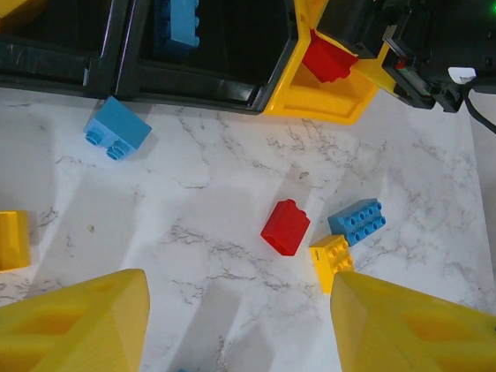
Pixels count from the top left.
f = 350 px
- If you packed items into a bag while scanning the picture left to right, would the blue lego seen at x=116, y=129 go in after the small yellow block seen at x=331, y=256?
- No
- If you swept your eyes up from the bottom edge of the picture, which of the red lego seen at x=284, y=231 or the blue lego seen at x=116, y=129 would you come to first?
- The red lego
- For someone facing the lens head-on, which arm, right or left, would have to reach across their body to touch the blue lego seen at x=116, y=129?
- Left
- Suppose the small yellow block seen at x=331, y=256 and the blue lego seen at x=116, y=129 were shifted, keeping their distances from the camera, so it looked straight through both. Which would be in front, the small yellow block seen at x=331, y=256 or the blue lego seen at x=116, y=129?
- The blue lego
- If the photo were read like a map with north at the top, which of the small yellow block seen at x=331, y=256 or the blue lego seen at x=116, y=129 would be further south?
- The small yellow block
- Sorting objects by depth in ascending order, with depth measured from the camera, which comes last, the small yellow block seen at x=331, y=256 or the blue lego seen at x=116, y=129?
- The small yellow block
